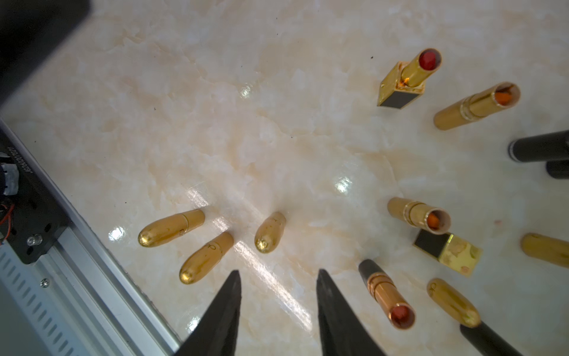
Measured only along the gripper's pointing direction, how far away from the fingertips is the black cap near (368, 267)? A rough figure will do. 6 centimetres
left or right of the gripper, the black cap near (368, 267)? right
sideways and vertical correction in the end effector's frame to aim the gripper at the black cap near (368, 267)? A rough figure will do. 8 centimetres right / 6 centimetres down
